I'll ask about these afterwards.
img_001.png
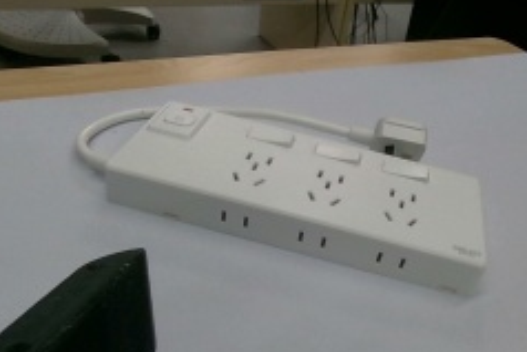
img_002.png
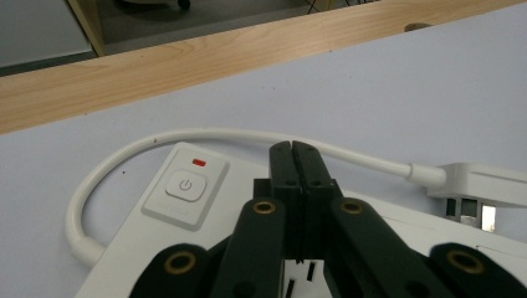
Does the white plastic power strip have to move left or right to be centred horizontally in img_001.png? Left.
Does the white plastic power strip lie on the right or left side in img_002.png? Left.
